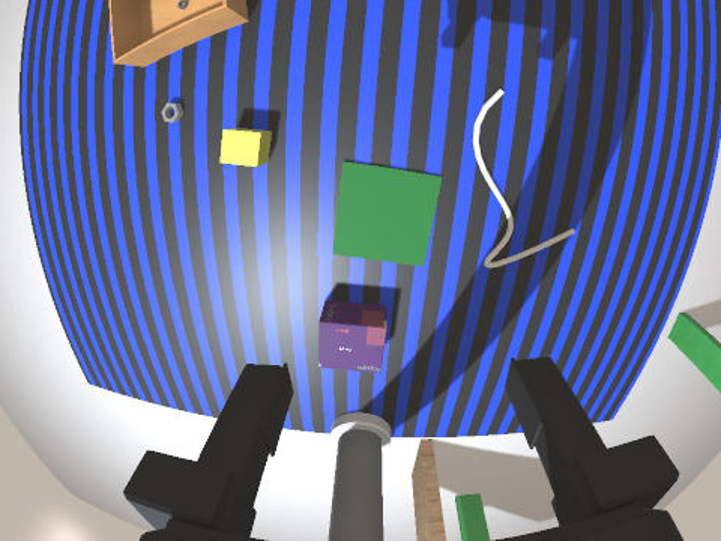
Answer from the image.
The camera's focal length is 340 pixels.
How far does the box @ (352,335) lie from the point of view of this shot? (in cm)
33.6 centimetres.
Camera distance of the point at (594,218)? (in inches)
About 12.2 inches.
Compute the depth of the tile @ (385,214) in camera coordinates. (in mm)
322 millimetres, roughly.
